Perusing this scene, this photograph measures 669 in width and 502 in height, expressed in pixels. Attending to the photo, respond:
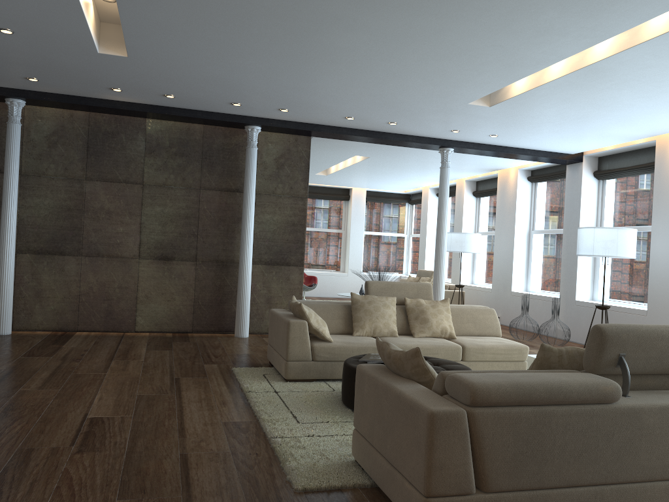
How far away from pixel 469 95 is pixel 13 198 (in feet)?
18.3

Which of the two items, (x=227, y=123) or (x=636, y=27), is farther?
(x=227, y=123)

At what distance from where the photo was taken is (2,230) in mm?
7106

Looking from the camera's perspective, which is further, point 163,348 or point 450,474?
point 163,348

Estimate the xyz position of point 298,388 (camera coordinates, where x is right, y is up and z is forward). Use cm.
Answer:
(-32, -121, 509)

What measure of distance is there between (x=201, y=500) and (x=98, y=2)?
4292mm

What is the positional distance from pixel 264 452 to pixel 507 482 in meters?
1.53

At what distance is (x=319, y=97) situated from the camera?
6635 mm

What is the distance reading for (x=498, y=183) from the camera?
11648 mm

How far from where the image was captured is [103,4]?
5.10 m

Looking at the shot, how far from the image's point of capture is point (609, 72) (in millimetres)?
5266

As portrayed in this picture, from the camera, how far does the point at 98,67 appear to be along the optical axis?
19.6ft

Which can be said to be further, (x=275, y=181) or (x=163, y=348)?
(x=275, y=181)

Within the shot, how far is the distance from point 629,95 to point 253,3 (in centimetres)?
399

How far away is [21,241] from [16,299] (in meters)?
0.75

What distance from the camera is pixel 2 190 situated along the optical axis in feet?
24.1

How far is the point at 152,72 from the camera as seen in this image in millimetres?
6044

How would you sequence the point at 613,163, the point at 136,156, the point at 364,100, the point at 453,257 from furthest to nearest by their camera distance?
the point at 453,257, the point at 613,163, the point at 136,156, the point at 364,100

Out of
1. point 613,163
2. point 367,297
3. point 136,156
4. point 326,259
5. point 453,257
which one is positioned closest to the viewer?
point 367,297

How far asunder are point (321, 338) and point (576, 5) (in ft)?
11.2

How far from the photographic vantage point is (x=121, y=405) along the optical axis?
434 cm

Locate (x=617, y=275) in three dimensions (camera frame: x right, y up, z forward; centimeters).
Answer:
(434, -38, 890)

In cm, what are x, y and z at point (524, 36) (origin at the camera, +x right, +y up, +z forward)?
(148, 168, 452)
